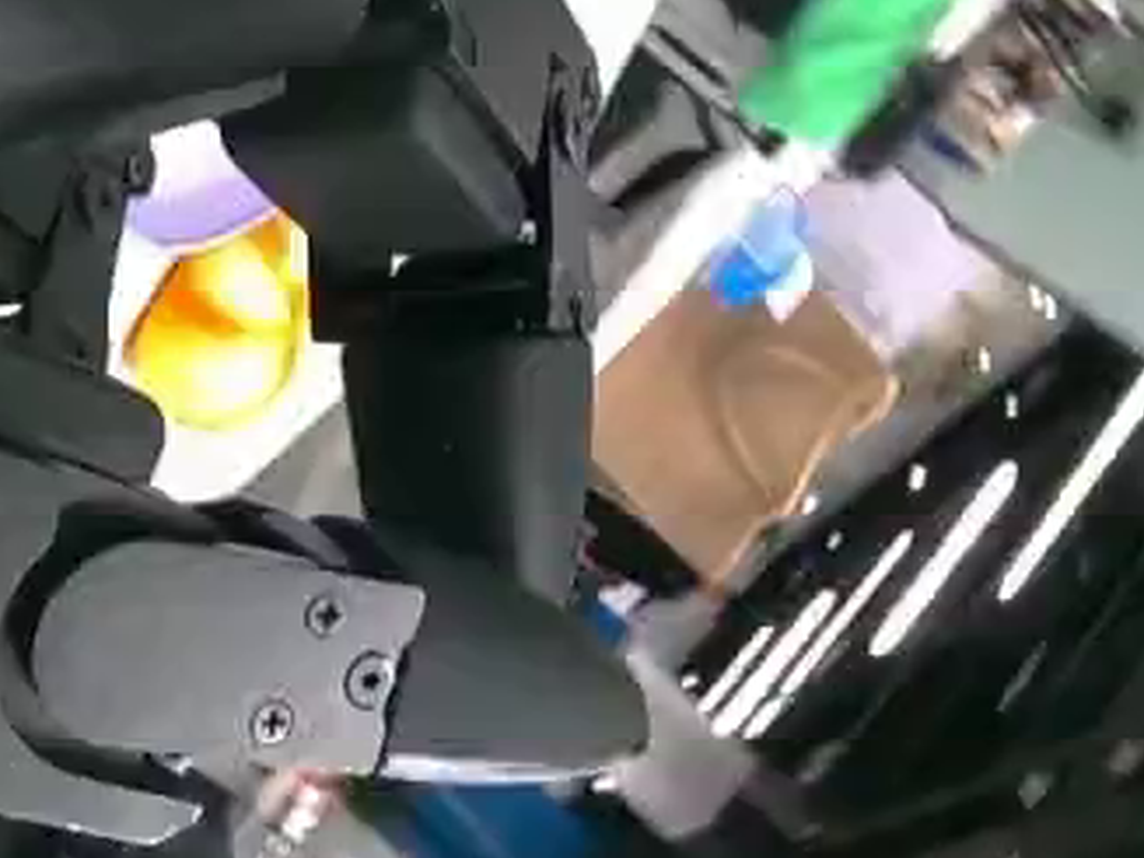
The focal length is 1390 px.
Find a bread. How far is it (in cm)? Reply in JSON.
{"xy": [222, 316], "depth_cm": 49.3}
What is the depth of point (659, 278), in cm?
128.3
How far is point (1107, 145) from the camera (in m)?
1.306
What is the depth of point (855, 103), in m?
0.943
